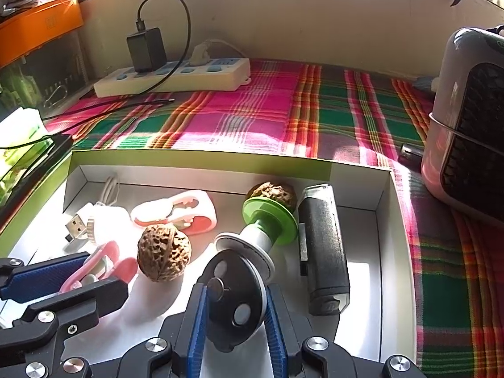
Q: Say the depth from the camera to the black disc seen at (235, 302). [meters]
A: 0.112 m
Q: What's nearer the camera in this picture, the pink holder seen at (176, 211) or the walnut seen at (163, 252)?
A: the walnut
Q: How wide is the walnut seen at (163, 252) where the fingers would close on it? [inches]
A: 1.1 in
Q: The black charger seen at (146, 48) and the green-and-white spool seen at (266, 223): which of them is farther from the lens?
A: the black charger
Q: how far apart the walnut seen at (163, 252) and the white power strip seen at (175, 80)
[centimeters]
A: 29.0 cm
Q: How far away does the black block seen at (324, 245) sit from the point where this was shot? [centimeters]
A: 12.2 cm
